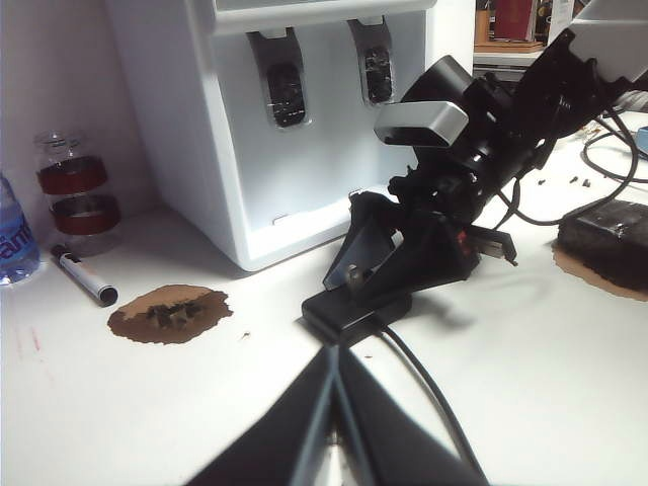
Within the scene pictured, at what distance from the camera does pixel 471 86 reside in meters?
0.34

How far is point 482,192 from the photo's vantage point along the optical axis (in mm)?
329

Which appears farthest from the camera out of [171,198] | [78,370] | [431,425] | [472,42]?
[472,42]

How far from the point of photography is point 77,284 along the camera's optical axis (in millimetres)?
468

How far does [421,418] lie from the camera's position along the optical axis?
0.28 meters

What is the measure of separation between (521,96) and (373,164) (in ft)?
0.70

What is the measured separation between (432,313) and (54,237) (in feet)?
1.48

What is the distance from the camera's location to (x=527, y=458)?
0.26m

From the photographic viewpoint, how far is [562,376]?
30.0 cm

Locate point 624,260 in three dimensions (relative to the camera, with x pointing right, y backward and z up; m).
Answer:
(0.241, -0.382, -0.013)

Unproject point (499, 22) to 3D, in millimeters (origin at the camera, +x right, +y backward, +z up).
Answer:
(565, -1565, 752)

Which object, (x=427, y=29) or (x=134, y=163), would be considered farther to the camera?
(x=134, y=163)

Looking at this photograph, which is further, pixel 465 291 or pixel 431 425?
pixel 465 291

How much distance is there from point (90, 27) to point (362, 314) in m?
0.45

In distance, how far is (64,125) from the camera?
529 millimetres

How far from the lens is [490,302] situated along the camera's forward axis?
36.8 centimetres

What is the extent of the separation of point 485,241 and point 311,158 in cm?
22.4
